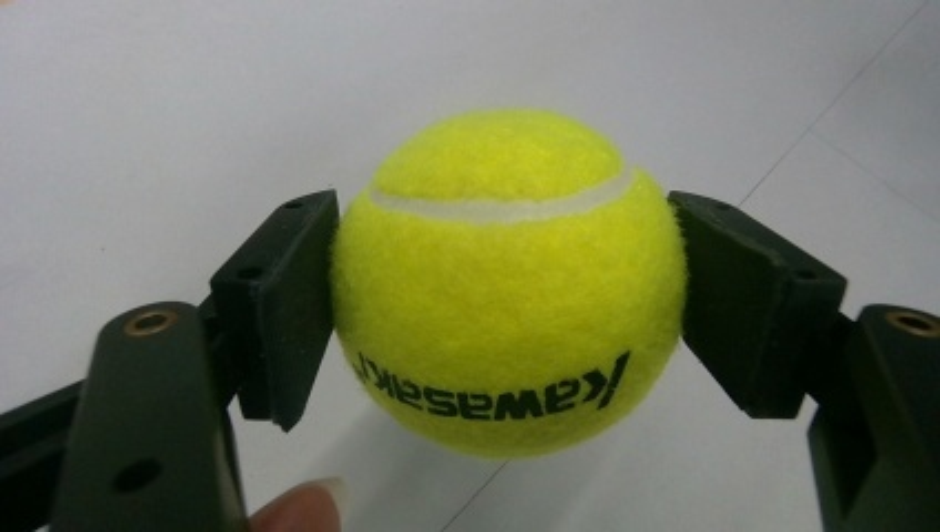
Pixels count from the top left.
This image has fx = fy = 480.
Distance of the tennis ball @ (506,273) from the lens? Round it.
The range from the camera to the tennis ball @ (506,273) is 8 cm.
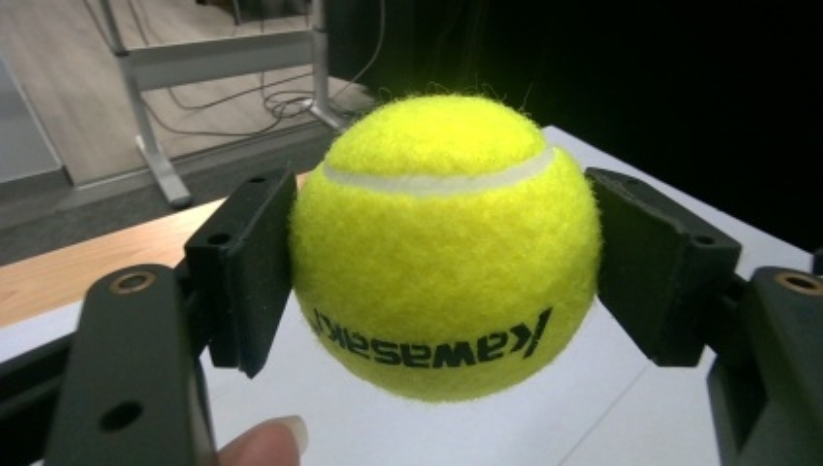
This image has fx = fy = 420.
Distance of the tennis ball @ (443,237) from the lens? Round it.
The range from the camera to the tennis ball @ (443,237) is 8 cm.
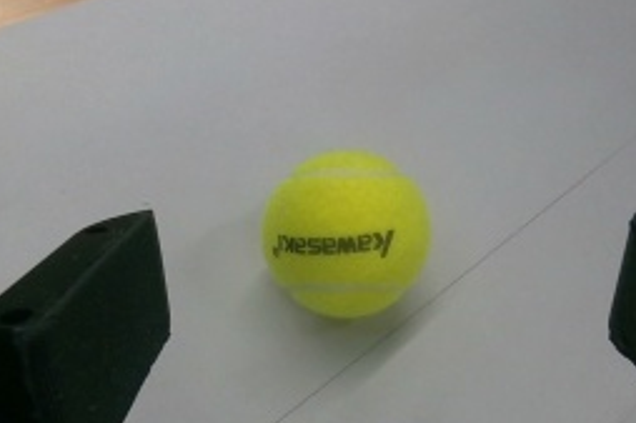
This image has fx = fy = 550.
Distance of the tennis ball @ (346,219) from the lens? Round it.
The range from the camera to the tennis ball @ (346,219) is 19 cm.
